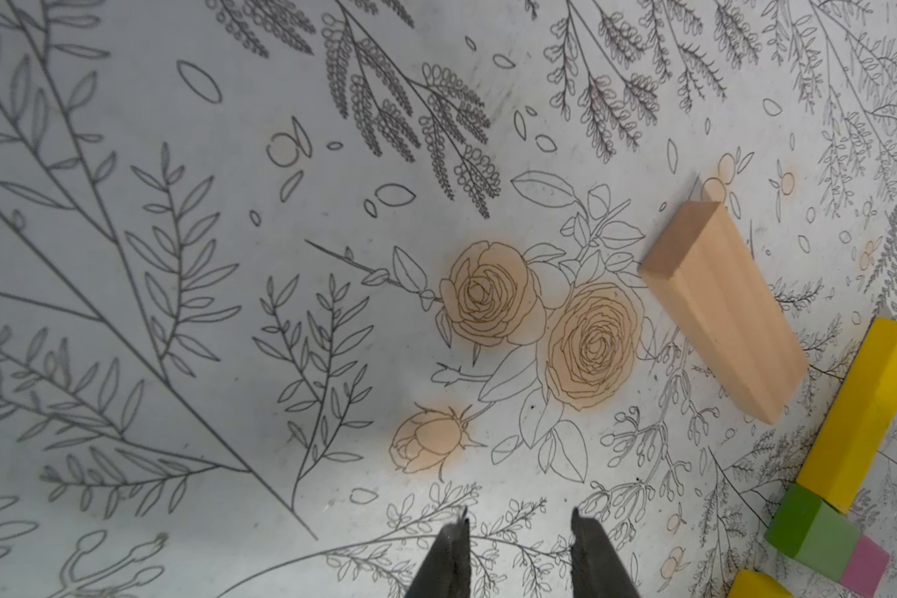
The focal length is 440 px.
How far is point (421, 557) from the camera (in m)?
0.12
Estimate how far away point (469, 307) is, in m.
0.12
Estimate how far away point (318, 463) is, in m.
0.10
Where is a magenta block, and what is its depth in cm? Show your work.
Position in the image: (863, 568)
Opposite edges: (854, 593), (877, 544)
Size in pixels = √((877 − 854)² + (593 − 544)²) = 54 px
True size ≈ 2.9 cm
Depth = focal length × true size ÷ size in pixels = 440 × 2.9 ÷ 54 = 23.6 cm
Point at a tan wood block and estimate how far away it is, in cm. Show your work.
Position in the image: (722, 309)
Opposite edges: (682, 331), (768, 285)
Size in pixels = √((768 − 682)² + (331 − 285)²) = 98 px
True size ≈ 3.4 cm
Depth = focal length × true size ÷ size in pixels = 440 × 3.4 ÷ 98 = 15.3 cm
